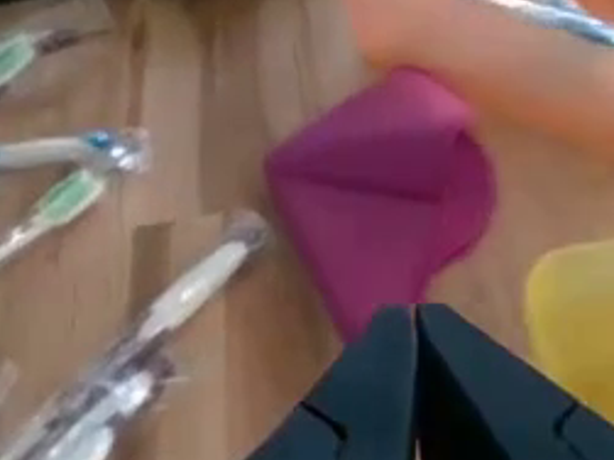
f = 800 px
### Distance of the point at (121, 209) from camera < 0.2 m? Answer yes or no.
No.

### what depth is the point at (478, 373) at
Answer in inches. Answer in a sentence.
Seen from the camera, the point at (478, 373) lies at a depth of 3.2 in.

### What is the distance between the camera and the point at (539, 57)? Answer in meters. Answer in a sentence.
The estimated depth of the point at (539, 57) from the camera is 0.359 m.

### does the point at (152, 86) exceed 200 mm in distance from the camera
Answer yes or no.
Yes.

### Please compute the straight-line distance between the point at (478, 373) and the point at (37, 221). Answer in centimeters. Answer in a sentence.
The estimated distance from the point at (37, 221) to the point at (478, 373) is 34.7 cm.

